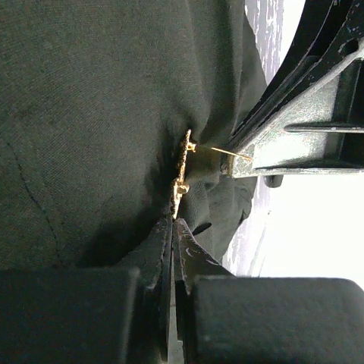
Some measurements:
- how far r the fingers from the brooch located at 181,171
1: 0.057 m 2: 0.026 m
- 2
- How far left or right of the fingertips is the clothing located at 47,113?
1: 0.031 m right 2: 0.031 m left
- 2
